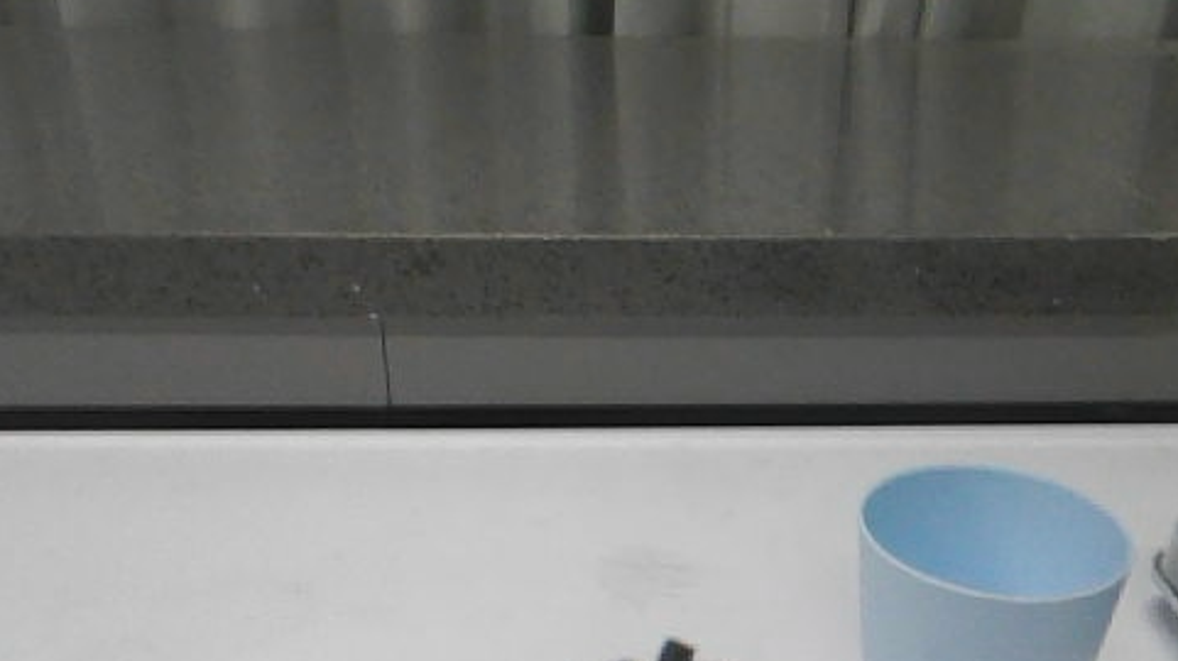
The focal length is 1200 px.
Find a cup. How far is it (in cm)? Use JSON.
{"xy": [993, 569], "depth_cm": 39.0}
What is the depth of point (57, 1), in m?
1.09
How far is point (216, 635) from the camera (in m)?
0.43
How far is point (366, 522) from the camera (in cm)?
50.9
